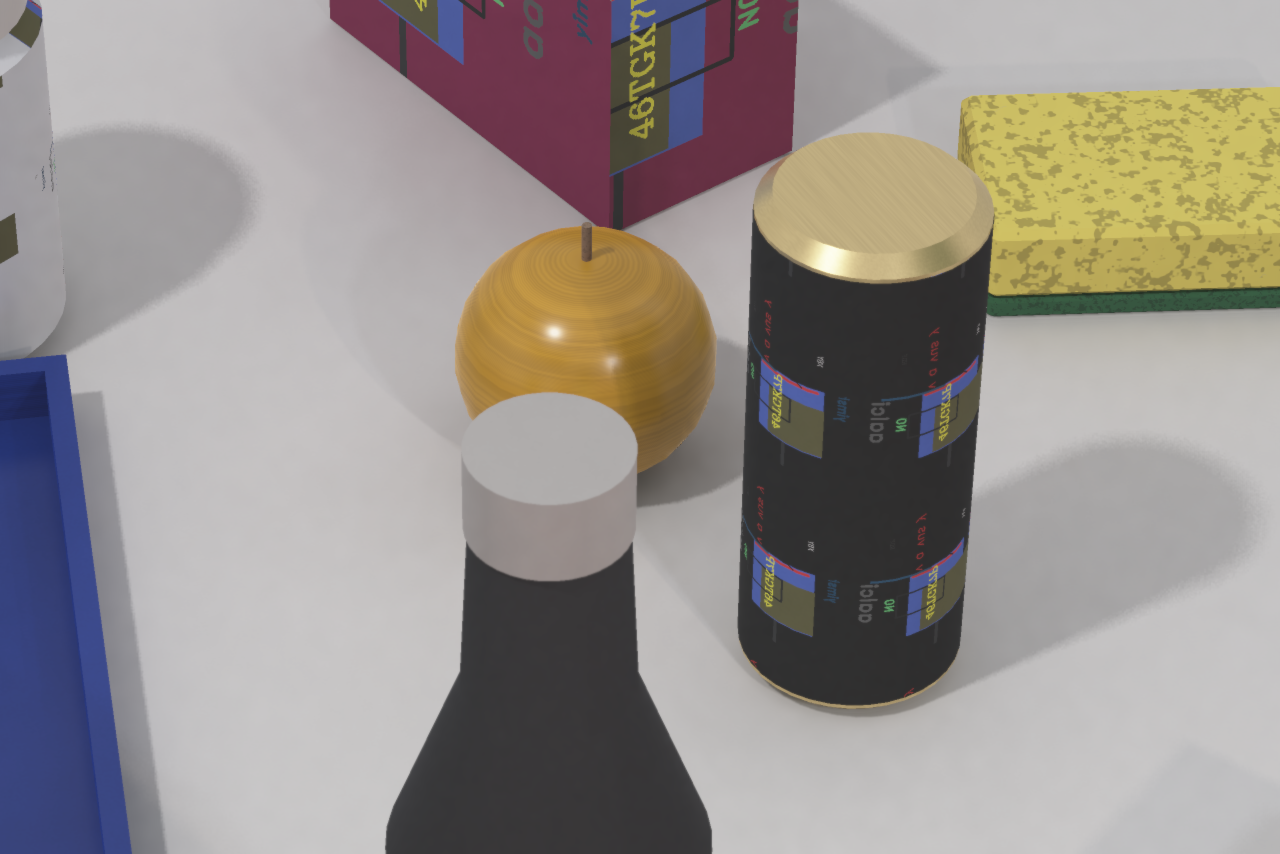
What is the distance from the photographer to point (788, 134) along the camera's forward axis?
3.988 feet

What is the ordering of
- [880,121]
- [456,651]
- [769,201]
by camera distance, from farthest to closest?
[880,121] > [456,651] > [769,201]

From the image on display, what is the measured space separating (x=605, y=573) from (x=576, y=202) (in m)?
0.44

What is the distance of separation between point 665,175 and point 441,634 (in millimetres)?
179

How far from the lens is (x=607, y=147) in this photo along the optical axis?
1172mm

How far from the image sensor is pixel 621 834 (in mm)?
792

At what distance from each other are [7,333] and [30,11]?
0.276ft

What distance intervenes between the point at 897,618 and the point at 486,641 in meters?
0.27

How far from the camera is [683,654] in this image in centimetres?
106.3

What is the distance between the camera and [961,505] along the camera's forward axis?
1.02m

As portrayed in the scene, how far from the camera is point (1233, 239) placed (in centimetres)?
115.3

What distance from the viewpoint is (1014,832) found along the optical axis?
1018 mm

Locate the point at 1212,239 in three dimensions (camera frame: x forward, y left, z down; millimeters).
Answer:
(1153, -148, -48)

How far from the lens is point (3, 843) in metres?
1.01

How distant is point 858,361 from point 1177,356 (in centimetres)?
19.8

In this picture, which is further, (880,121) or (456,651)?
(880,121)

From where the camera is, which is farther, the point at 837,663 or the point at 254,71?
the point at 254,71

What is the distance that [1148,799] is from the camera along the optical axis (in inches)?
40.42

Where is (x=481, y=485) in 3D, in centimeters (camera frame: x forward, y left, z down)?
(75.2, 2.7, 1.0)

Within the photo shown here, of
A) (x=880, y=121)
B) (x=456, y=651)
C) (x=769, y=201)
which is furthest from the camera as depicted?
(x=880, y=121)

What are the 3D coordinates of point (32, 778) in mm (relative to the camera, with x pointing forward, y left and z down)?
(1023, 139, 80)

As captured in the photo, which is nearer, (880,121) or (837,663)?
(837,663)

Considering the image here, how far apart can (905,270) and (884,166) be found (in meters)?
0.03
